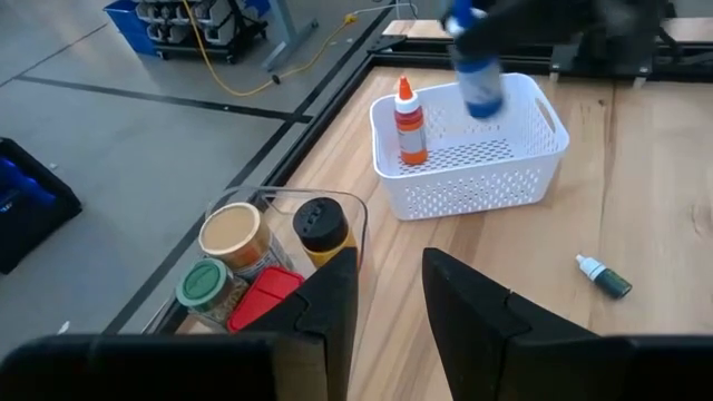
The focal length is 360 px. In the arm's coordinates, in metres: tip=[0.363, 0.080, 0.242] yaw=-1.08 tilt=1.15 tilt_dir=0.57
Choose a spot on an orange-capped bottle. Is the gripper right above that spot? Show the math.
Orange-capped bottle: pixel (411, 120)
Spot straight below the gripper: below the image
Error right in the image ≈ 0.025 m
Error up in the image ≈ 0.311 m
Image right, in the arm's axes = (cos(yaw), sin(yaw)) = (cos(-1.08), sin(-1.08)) = (0.471, -0.882)
Image up, in the arm's axes = (-sin(yaw), cos(yaw)) = (0.882, 0.471)
Move = error right × image right + error up × image up = 0.025 × (0.471, -0.882) + 0.311 × (0.882, 0.471) = (0.286, 0.124) m
Target = tip + move = (0.363, 0.080) + (0.286, 0.124) = (0.649, 0.204) m
Length of the move = √(0.286² + 0.124²) = 0.312 m
Lined up (within 0.02 m)? 0.312 ≥ 0.02, so no
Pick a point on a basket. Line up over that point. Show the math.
Basket: pixel (468, 156)
Spot straight below the gripper: below the image
Error right in the image ≈ 0.093 m
Error up in the image ≈ 0.316 m
Image right, in the arm's axes = (cos(yaw), sin(yaw)) = (cos(-1.08), sin(-1.08)) = (0.471, -0.882)
Image up, in the arm's axes = (-sin(yaw), cos(yaw)) = (0.882, 0.471)
Move = error right × image right + error up × image up = 0.093 × (0.471, -0.882) + 0.316 × (0.882, 0.471) = (0.323, 0.067) m
Target = tip + move = (0.363, 0.080) + (0.323, 0.067) = (0.686, 0.147) m
Length of the move = √(0.323² + 0.067²) = 0.330 m
Already lined up (within 0.02 m)? 0.330 ≥ 0.02, so no
